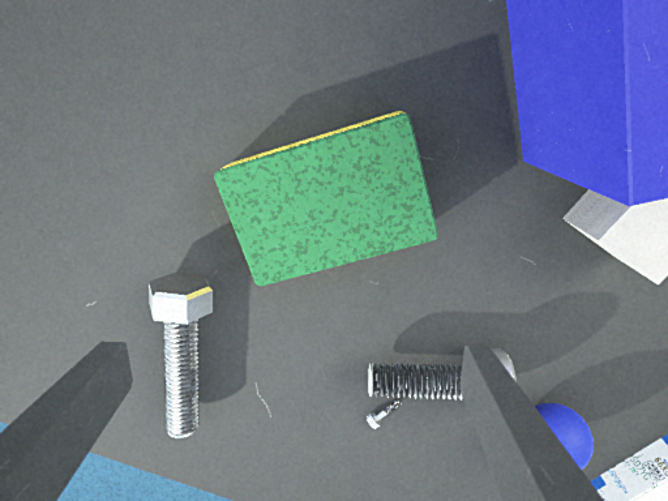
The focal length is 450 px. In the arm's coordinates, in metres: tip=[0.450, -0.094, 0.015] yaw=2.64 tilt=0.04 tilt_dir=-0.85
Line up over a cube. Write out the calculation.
Cube: pixel (626, 231)
Spot straight below the gripper: (325, 230)
Gap right in the picture ≈ 0.138 m
Gap up in the picture ≈ 0.007 m
Picture right, in the arm's axes = (cos(yaw), sin(yaw)) = (cos(2.64), sin(2.64)) = (-0.877, 0.481)
Picture up, in the arm's axes = (-sin(yaw), cos(yaw)) = (-0.481, -0.877)
Move = gap right · picture right + gap up · picture up = 0.138 · (-0.877, 0.481) + 0.007 · (-0.481, -0.877) = (-0.124, 0.060) m
Target = tip + move = (0.450, -0.094) + (-0.124, 0.060) = (0.326, -0.034) m
Distance to move = √((-0.124)² + 0.060²) = 0.138 m
Already lined up (within 0.02 m)? 0.138 ≥ 0.02, so no
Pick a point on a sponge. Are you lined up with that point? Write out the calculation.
Sponge: pixel (329, 200)
Spot straight below the gripper: (325, 230)
Gap right in the picture ≈ 0.002 m
Gap up in the picture ≈ 0.016 m
Picture right, in the arm's axes = (cos(yaw), sin(yaw)) = (cos(2.64), sin(2.64)) = (-0.877, 0.481)
Picture up, in the arm's axes = (-sin(yaw), cos(yaw)) = (-0.481, -0.877)
Move = gap right · picture right + gap up · picture up = 0.002 · (-0.877, 0.481) + 0.016 · (-0.481, -0.877) = (-0.009, -0.013) m
Target = tip + move = (0.450, -0.094) + (-0.009, -0.013) = (0.441, -0.107) m
Distance to move = √((-0.009)² + (-0.013)²) = 0.016 m
Lined up (within 0.02 m)? 0.016 < 0.02, so yes
